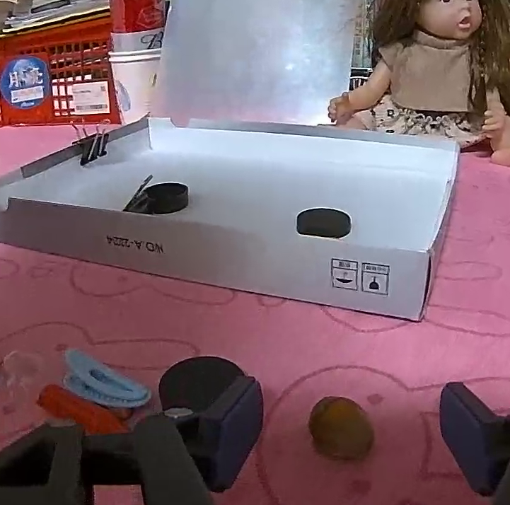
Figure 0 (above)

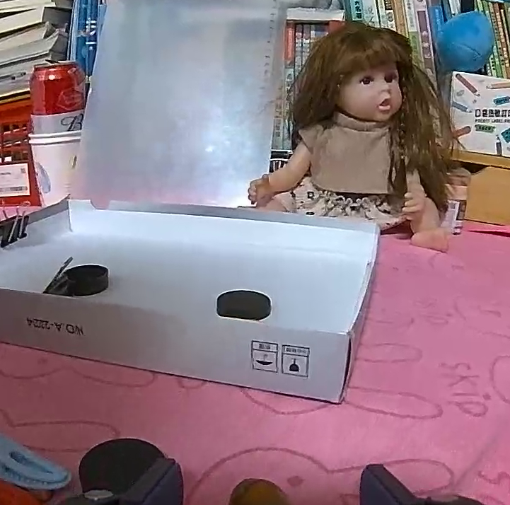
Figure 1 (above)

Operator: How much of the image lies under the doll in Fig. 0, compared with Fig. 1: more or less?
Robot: More
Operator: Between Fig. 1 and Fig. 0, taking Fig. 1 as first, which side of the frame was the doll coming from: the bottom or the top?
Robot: The bottom
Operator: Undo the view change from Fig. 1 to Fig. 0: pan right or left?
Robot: Right
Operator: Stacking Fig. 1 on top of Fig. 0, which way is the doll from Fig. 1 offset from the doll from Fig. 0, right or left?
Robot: Left
